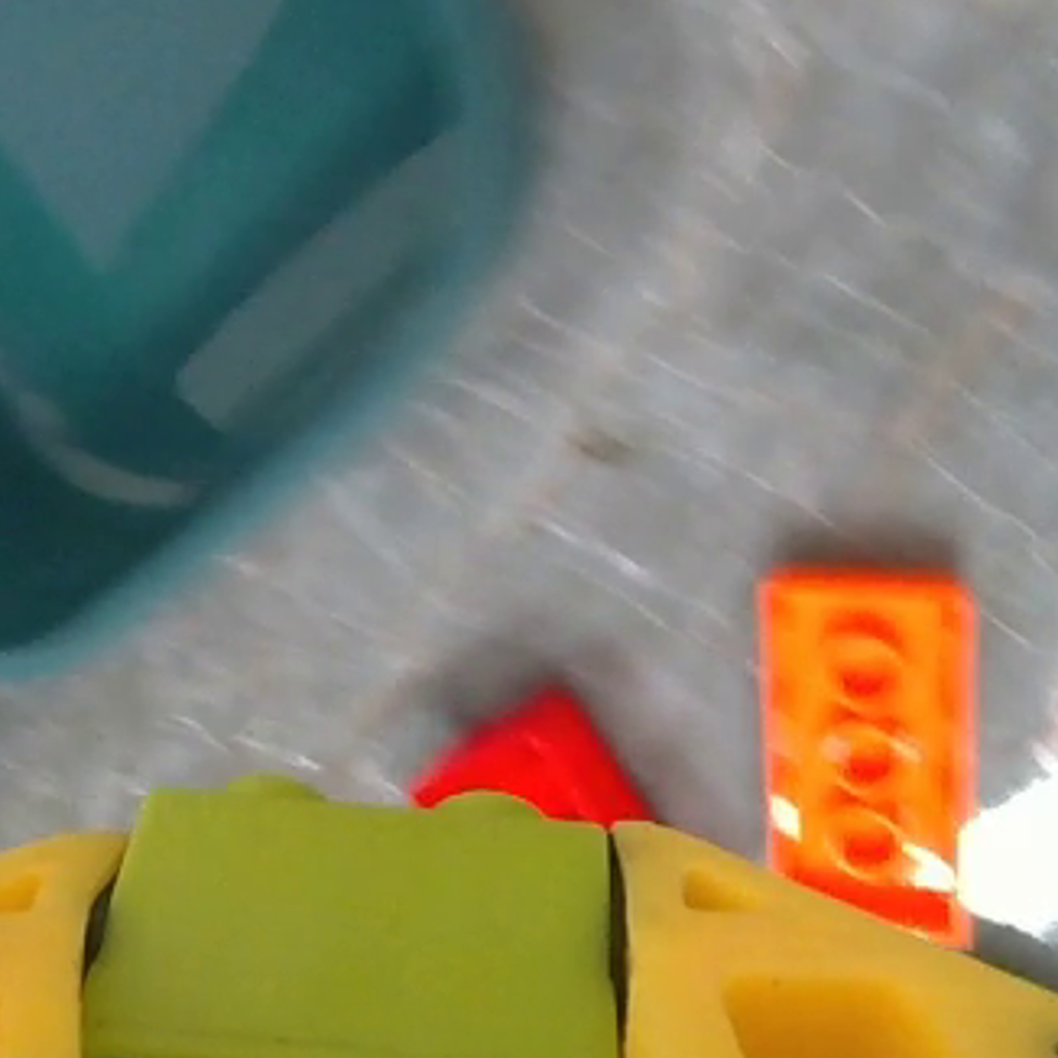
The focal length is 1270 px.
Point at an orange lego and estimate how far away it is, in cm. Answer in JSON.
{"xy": [864, 650], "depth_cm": 21.1}
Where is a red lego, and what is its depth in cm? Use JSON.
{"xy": [540, 754], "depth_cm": 23.4}
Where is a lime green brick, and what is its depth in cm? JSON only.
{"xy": [352, 1001], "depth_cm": 7.6}
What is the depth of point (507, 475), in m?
0.243
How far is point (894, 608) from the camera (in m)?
0.207
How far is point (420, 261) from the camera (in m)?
0.235
